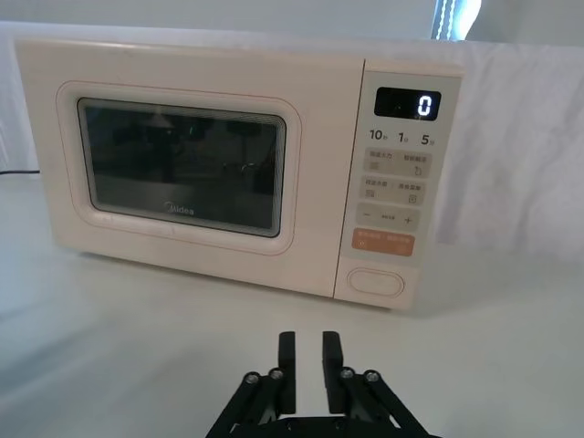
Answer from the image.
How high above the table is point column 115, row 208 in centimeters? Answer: about 7.4 cm
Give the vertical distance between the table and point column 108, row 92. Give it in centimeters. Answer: about 20.3 cm
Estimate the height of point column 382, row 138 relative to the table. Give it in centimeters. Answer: about 18.9 cm
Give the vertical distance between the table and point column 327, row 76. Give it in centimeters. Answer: about 23.5 cm
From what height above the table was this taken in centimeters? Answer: about 24.3 cm
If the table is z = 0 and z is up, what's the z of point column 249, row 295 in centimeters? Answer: about 0.0 cm
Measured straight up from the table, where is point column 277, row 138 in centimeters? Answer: about 17.6 cm
